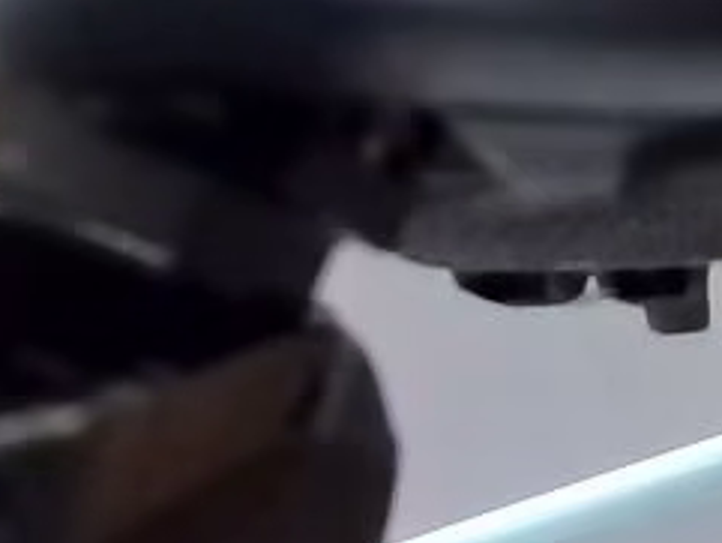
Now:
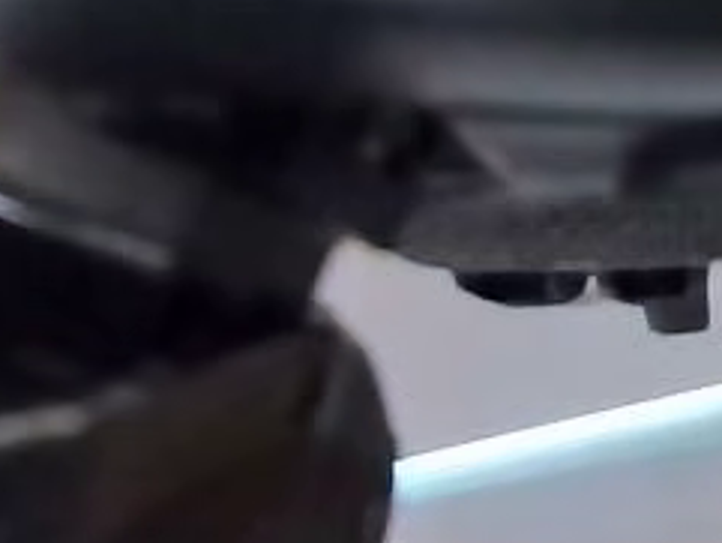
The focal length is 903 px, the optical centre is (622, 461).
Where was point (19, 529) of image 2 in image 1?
on the gripper
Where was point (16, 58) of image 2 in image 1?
on the gripper
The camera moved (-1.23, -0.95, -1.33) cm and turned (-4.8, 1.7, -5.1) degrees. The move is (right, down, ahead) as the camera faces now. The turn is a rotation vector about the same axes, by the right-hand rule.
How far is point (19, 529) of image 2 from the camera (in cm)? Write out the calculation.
Same point in image 1: it moves with the camera, so can't triangulate
Estimated depth ≈ 4.1 cm
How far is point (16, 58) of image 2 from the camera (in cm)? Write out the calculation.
Same point in image 1: it moves with the camera, so can't triangulate
Estimated depth ≈ 4.7 cm
